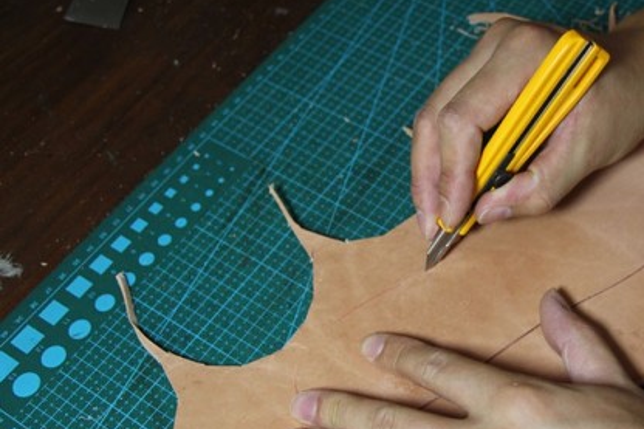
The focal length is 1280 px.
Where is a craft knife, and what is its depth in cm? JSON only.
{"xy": [528, 124], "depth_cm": 60.2}
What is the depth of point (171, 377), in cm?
63.5
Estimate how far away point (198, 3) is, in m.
0.762
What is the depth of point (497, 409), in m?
0.564
